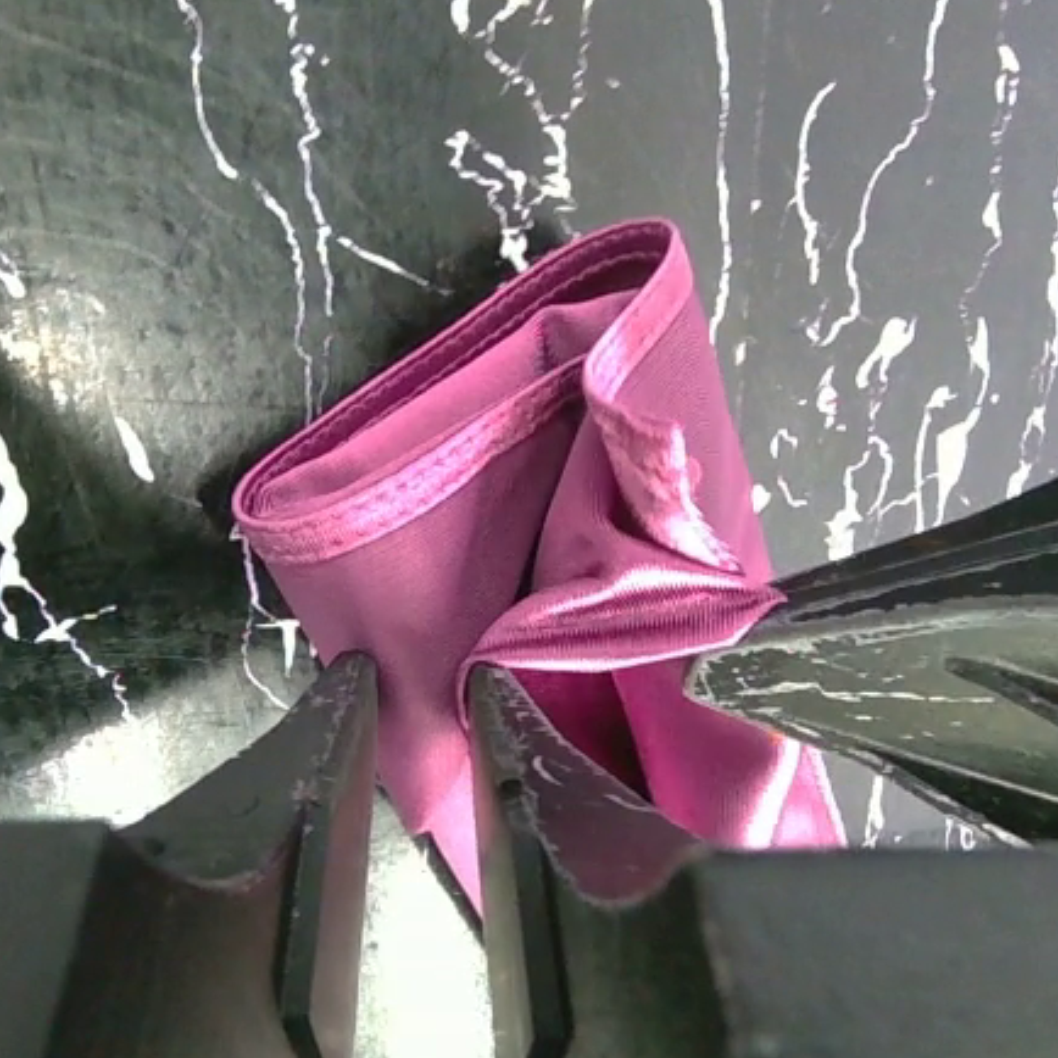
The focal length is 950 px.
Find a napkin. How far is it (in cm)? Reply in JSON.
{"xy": [486, 479], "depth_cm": 14.2}
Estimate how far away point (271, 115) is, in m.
0.136
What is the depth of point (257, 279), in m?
0.142
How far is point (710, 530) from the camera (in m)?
0.128
